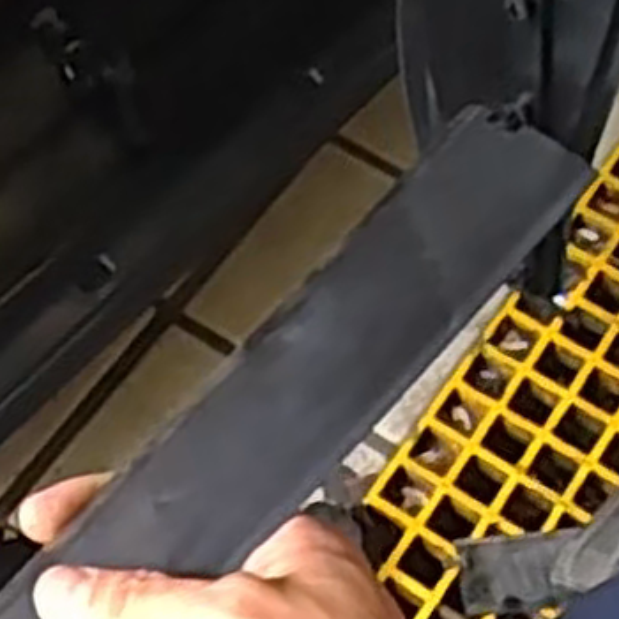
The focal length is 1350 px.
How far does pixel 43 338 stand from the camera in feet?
3.06

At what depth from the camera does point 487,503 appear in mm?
957

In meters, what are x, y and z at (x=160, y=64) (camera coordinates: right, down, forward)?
(-0.114, -0.186, 1.031)

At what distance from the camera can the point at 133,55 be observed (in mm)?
1010

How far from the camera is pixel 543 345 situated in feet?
3.39

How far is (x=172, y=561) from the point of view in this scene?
0.39m

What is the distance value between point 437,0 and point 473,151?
5.8cm

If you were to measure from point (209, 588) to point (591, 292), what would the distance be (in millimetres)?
763

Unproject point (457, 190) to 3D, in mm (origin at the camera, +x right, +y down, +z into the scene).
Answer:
(49, -39, 451)

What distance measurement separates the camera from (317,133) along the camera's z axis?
1083 millimetres

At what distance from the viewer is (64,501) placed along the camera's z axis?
41.1cm

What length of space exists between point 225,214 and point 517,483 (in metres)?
0.29

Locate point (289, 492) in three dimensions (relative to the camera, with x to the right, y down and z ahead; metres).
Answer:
(-0.006, 0.055, 0.401)

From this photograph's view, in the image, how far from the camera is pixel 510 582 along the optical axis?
920 mm

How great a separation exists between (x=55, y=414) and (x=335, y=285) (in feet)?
1.86

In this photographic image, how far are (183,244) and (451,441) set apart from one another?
0.24 meters

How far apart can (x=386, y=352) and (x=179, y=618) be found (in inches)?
4.46

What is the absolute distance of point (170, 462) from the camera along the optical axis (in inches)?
16.15
